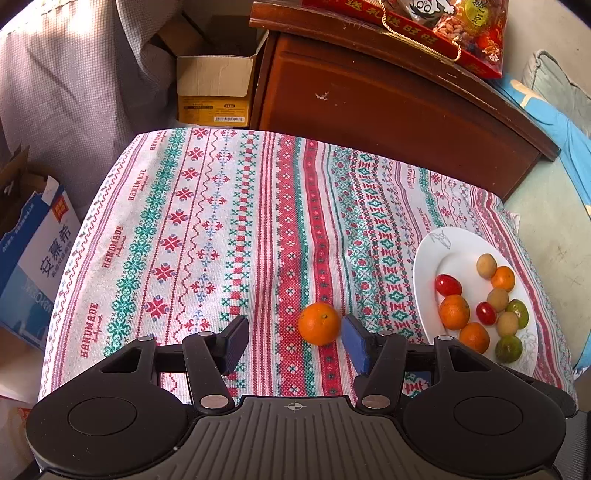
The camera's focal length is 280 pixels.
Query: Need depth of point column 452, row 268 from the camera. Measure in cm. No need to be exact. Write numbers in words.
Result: Twenty-six centimetres.
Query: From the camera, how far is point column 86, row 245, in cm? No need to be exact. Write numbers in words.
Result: Eighteen centimetres.
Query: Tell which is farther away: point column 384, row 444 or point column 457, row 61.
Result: Point column 457, row 61.
